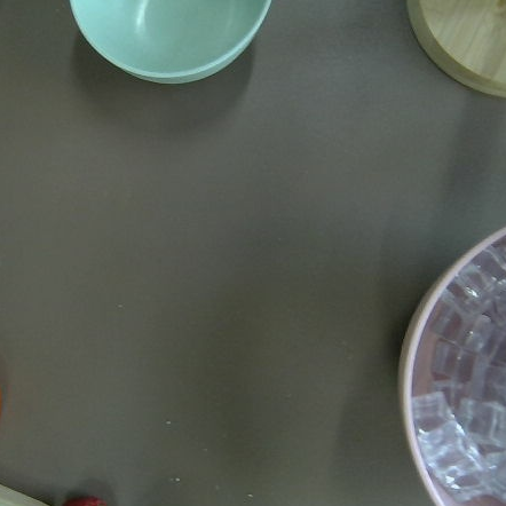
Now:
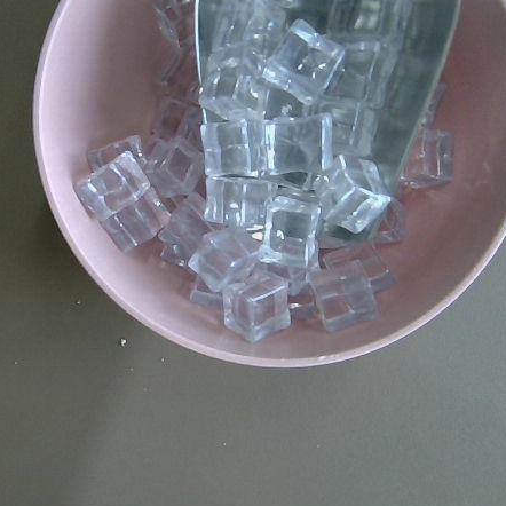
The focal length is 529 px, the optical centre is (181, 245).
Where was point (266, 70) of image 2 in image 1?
out of view
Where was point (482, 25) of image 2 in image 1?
out of view
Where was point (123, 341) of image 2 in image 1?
out of view
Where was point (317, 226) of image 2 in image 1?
out of view
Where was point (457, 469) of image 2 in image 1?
out of view
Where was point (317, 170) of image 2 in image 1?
out of view
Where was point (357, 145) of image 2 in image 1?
out of view
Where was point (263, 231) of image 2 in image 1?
out of view
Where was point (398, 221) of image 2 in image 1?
out of view
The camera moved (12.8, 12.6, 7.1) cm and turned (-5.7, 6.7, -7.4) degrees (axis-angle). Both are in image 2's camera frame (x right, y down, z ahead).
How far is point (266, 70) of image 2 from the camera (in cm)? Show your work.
Same point in image 1: out of view, so can't triangulate
Depth by eye ≈ 21.6 cm
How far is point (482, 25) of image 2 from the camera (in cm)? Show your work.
Same point in image 1: out of view, so can't triangulate
Depth by eye ≈ 21.5 cm
